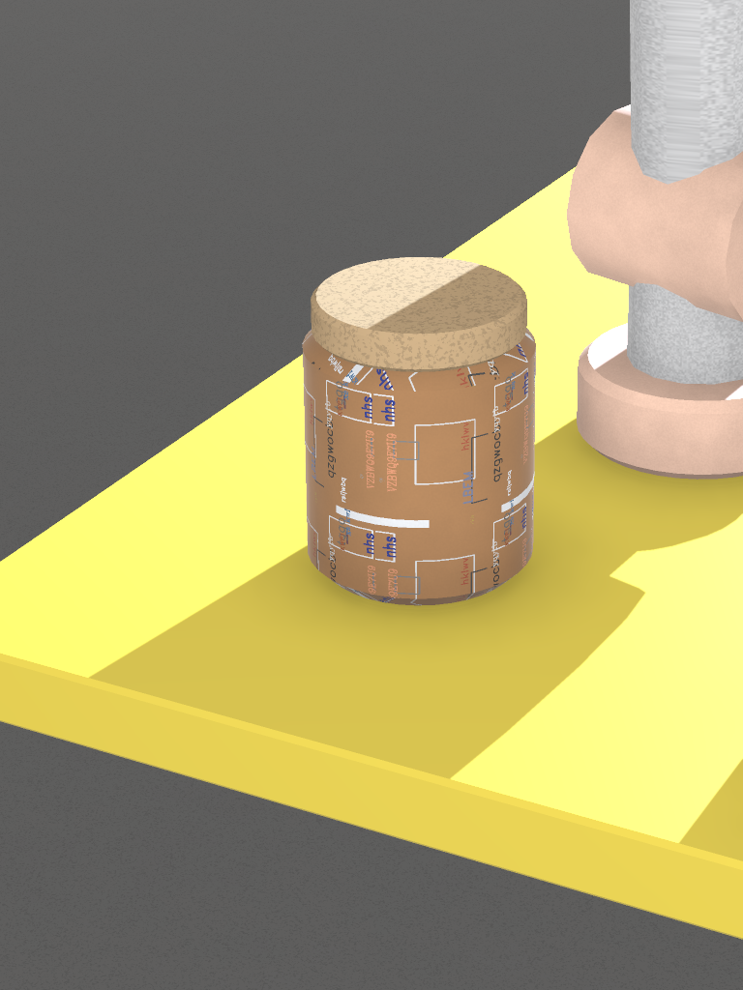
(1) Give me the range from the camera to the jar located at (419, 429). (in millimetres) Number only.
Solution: 1013
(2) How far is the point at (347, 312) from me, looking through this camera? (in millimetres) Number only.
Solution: 1021
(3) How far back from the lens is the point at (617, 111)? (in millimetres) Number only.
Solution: 1146
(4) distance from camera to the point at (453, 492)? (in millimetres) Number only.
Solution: 1025
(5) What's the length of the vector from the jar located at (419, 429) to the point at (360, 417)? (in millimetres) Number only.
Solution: 22
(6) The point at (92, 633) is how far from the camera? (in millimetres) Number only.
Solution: 1034
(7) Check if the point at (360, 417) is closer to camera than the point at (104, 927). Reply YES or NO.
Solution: YES.
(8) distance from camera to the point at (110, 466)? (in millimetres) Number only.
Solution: 2976
